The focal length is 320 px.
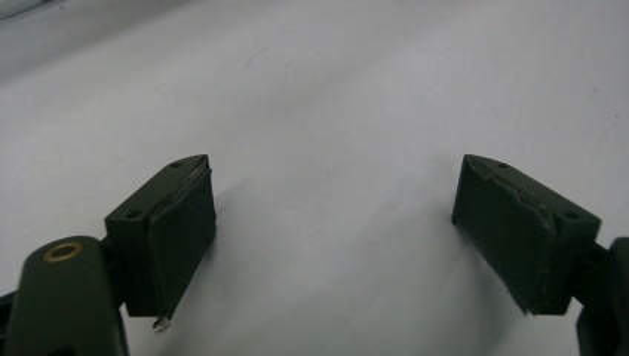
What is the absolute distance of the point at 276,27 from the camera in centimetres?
14.4

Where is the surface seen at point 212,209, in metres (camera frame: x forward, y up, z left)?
(0.095, -0.010, 0.030)

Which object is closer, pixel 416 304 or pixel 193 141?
pixel 416 304

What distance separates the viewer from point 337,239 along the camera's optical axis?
101mm

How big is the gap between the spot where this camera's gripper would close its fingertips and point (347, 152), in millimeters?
16

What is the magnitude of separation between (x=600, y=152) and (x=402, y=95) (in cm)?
7.3

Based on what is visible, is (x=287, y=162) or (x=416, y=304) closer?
(x=416, y=304)

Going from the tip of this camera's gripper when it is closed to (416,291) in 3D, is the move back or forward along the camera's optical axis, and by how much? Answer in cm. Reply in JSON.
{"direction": "back", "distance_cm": 1.9}

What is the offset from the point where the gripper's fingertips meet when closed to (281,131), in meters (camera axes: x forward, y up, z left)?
(0.006, 0.024, 0.022)

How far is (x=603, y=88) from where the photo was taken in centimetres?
12.9

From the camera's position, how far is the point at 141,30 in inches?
5.62

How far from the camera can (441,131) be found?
0.119 metres

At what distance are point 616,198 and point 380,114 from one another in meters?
0.084

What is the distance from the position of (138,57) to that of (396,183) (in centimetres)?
11.8

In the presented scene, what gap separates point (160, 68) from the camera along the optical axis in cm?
13.3

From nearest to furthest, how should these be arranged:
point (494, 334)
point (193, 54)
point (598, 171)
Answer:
point (494, 334), point (598, 171), point (193, 54)

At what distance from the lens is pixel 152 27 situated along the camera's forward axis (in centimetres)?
14.4

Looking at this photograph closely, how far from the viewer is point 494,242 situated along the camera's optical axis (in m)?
0.074

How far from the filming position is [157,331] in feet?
0.284

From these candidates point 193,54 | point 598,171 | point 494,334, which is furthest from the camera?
point 193,54

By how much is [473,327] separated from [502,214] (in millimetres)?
39

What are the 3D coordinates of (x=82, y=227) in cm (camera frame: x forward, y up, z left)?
(10.2, -1.6, 7.4)

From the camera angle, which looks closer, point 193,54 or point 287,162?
point 287,162

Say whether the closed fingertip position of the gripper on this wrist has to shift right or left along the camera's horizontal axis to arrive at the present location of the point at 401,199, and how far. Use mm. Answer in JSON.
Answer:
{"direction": "right", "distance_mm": 19}

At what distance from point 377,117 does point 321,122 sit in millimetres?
21

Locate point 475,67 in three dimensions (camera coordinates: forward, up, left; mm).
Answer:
(133, 46, -68)

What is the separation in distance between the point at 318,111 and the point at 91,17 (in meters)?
0.117
